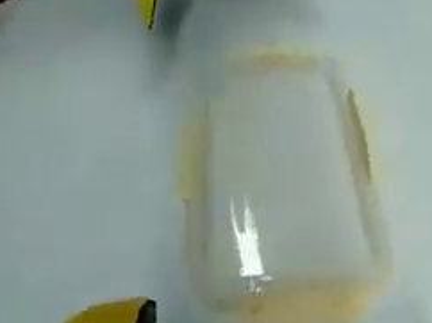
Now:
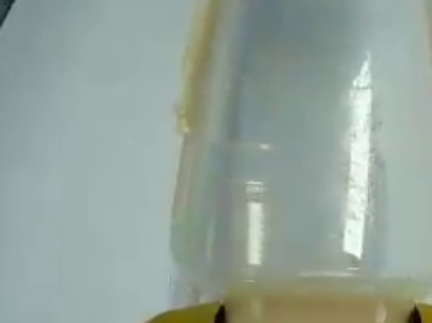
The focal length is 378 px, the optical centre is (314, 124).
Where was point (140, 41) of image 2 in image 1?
[79, 235]
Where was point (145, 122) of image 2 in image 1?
out of view
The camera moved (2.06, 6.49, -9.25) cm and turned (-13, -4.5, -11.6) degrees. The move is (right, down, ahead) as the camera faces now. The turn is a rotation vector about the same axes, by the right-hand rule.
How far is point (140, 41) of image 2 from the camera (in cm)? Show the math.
Same point in image 1: (79, 235)
Lens distortion: too large to triangulate
Estimated depth: about 29.4 cm
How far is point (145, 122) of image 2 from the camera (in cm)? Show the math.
Same point in image 1: out of view, so can't triangulate
Estimated depth: about 26.5 cm
